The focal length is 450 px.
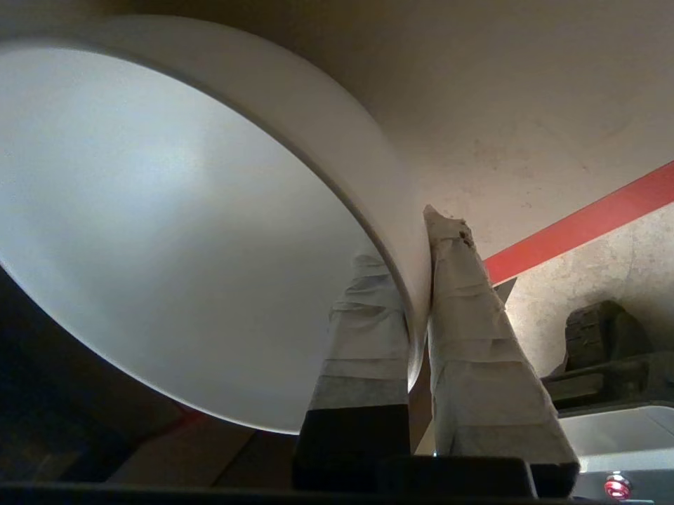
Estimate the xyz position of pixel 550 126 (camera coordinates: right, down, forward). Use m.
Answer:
(0.157, -0.092, 0.317)

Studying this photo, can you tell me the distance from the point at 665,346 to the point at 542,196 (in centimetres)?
51.9

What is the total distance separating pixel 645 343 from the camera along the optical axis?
641mm

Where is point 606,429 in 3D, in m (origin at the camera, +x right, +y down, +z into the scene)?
(0.309, 0.203, 0.488)

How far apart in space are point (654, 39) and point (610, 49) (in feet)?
0.080

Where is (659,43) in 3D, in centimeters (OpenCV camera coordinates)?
(19.8, -12.9, 25.8)

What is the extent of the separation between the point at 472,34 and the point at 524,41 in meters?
0.039

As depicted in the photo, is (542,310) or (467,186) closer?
(467,186)

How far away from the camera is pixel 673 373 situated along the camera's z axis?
450 millimetres

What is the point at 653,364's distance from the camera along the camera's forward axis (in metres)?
0.476

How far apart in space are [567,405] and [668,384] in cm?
12.0

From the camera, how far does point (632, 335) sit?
0.645m

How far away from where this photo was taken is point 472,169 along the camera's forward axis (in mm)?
369

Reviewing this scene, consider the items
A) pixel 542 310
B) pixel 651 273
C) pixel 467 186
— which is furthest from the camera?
pixel 542 310

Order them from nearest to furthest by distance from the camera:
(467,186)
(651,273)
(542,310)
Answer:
(467,186)
(651,273)
(542,310)

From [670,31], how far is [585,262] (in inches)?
18.93

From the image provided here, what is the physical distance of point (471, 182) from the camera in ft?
1.225

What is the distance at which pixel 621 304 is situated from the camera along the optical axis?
671 mm

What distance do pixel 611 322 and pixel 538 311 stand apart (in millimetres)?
125

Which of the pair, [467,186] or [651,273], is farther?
[651,273]

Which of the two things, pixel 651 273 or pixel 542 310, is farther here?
pixel 542 310

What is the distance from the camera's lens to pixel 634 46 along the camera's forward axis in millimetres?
267

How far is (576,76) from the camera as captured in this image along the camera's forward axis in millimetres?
294
